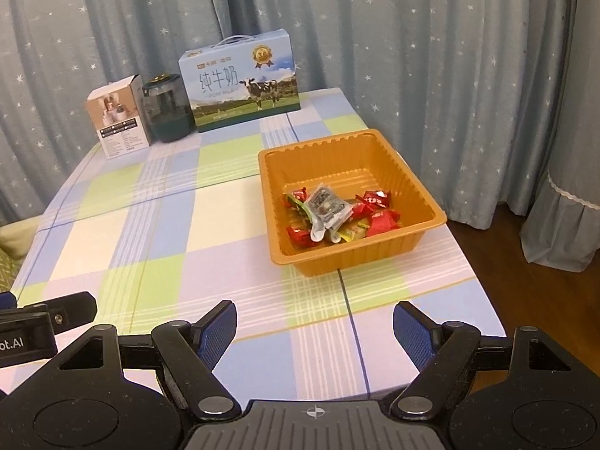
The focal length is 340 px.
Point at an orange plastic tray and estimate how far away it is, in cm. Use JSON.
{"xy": [357, 162], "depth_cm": 59.7}
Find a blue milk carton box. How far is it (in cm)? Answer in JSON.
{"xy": [241, 78], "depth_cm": 76.0}
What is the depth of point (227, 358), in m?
0.36
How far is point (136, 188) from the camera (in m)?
0.66
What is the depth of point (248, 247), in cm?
49.3
